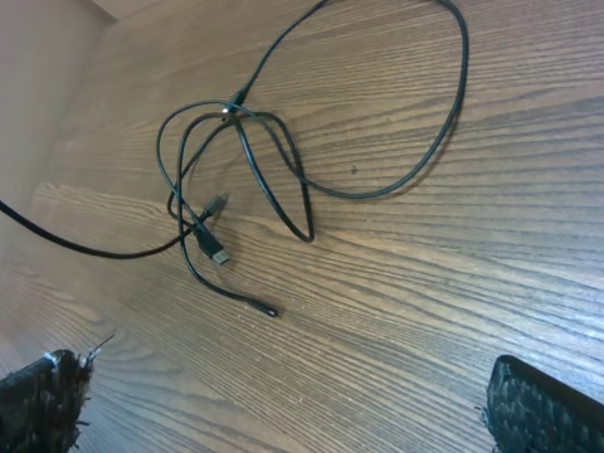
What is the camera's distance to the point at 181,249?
441mm

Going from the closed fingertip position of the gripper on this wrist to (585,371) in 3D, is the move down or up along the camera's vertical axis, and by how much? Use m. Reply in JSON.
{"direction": "down", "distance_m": 0.041}

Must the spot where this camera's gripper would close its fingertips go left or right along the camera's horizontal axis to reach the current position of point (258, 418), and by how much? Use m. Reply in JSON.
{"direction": "left", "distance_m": 0.032}

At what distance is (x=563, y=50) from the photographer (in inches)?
10.74

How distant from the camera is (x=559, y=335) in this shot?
226 mm

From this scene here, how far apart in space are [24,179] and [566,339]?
0.956 metres

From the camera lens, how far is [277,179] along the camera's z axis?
1.313 ft

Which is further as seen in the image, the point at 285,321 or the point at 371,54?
the point at 371,54

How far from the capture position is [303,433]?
299 millimetres

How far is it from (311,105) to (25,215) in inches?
28.27

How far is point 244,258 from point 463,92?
0.236 m

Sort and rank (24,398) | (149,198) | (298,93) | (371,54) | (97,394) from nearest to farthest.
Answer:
(24,398) → (371,54) → (298,93) → (97,394) → (149,198)

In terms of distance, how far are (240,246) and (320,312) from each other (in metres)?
0.119

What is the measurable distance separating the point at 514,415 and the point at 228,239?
352 mm

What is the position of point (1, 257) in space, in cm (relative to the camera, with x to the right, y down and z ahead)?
(-61.2, 6.3, 81.2)

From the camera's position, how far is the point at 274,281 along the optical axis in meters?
0.361

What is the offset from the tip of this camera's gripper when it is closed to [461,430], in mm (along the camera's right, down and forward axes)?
(95, 85, 144)

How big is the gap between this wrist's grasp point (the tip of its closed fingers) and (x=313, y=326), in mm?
232

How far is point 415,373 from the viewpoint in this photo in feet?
0.869

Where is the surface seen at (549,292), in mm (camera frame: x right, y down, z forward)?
(141, 38, 235)

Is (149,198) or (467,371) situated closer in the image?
(467,371)

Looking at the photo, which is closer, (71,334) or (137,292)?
(137,292)

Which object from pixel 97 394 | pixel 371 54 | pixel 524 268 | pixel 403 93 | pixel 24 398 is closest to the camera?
pixel 24 398

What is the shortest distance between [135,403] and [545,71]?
471 millimetres

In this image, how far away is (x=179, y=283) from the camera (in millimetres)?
442

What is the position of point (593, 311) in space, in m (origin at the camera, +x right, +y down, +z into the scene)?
(0.156, 0.045, 0.220)

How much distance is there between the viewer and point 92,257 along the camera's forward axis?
58.5 centimetres
